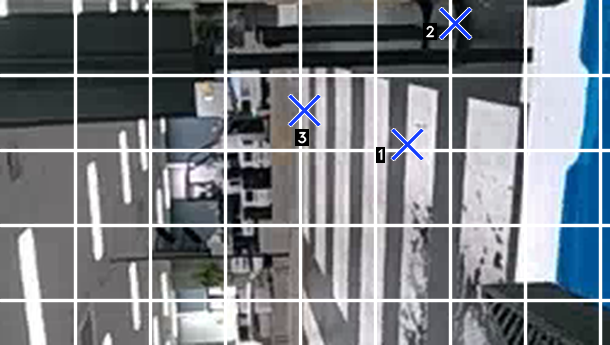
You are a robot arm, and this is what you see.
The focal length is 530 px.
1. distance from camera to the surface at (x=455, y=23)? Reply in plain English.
Close to 2.39 metres.
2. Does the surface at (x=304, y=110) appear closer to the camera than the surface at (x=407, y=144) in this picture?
No.
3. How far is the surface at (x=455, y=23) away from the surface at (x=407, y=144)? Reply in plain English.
Around 0.89 metres, point to point.
